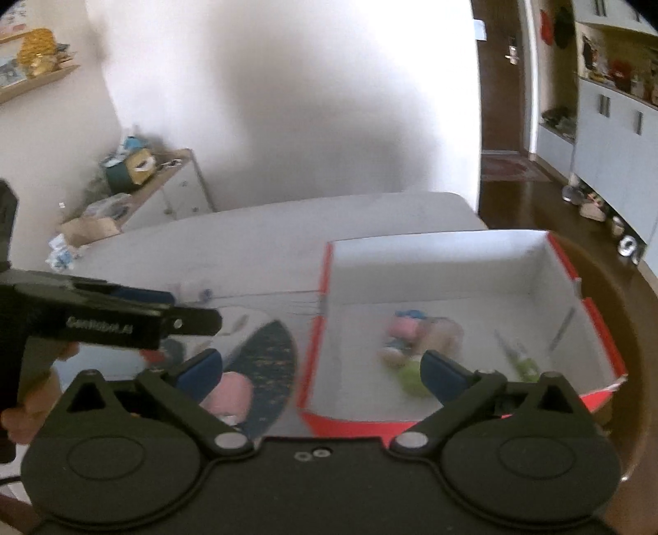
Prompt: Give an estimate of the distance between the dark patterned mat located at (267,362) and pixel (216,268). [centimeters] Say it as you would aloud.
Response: Twenty-four centimetres.

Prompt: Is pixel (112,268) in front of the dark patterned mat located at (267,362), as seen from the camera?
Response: Nope.

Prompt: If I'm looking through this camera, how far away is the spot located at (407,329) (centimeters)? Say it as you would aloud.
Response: Thirty-two centimetres.

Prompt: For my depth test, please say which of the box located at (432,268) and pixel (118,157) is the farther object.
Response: Pixel (118,157).

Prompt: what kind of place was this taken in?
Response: It's a room in a home, with a light-coloured table in front and a hallway with white cabinets behind.

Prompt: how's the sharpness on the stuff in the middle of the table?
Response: Soft and a bit blurry

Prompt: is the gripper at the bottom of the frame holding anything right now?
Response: No, nothing

